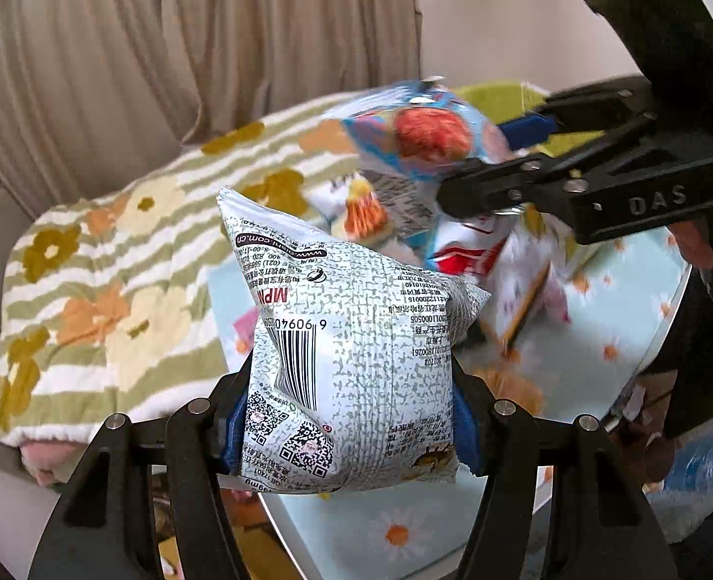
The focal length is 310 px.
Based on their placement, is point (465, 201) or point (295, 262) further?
point (465, 201)

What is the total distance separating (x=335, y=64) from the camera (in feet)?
3.887

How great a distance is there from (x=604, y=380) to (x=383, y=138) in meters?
0.330

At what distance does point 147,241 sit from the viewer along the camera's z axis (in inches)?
29.43

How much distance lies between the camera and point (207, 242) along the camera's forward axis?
684mm

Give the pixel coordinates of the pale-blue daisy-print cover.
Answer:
(620, 314)

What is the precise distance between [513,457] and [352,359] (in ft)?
0.159

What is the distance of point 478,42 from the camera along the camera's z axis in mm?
856

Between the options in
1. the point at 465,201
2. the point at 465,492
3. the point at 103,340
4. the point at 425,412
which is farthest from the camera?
the point at 103,340

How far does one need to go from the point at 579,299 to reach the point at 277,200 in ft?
2.354

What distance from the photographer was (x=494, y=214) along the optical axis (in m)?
0.126

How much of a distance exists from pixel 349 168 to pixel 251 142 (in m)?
0.461

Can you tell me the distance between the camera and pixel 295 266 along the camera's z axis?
8.8 cm

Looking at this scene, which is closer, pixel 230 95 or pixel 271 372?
pixel 271 372

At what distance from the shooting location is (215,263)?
636mm

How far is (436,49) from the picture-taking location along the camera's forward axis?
3.515ft

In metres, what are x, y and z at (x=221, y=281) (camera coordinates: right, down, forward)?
(-0.181, -0.009, 0.382)

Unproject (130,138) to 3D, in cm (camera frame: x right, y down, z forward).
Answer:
(-102.3, -66.1, 96.3)
